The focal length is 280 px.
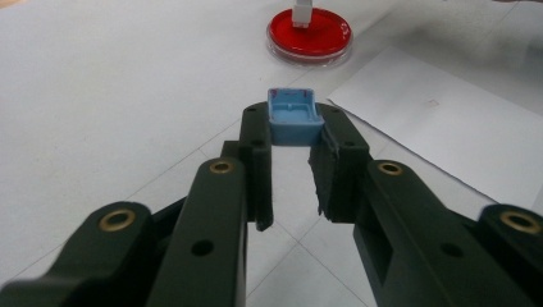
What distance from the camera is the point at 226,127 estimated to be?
205mm

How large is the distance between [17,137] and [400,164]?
0.245 meters

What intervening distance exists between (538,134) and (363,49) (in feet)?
0.502

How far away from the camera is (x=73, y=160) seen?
18.5 cm

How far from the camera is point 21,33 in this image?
26.6cm

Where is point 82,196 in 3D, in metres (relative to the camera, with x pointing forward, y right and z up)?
(0.170, -0.116, -0.026)

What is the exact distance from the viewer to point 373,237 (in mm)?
80

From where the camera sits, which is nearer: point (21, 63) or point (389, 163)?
point (389, 163)

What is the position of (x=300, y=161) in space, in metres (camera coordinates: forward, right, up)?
(0.189, 0.019, -0.005)

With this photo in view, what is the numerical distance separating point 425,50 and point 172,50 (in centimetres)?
24.1

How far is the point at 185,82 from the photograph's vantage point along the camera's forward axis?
232 mm

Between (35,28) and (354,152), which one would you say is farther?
(35,28)

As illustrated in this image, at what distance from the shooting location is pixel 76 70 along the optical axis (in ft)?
0.778

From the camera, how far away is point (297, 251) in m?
0.154

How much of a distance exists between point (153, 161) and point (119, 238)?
0.139 meters

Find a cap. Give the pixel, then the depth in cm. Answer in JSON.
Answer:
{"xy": [296, 129], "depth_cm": 10.3}

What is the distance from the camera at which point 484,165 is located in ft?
0.619

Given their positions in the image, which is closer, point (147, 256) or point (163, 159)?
point (147, 256)
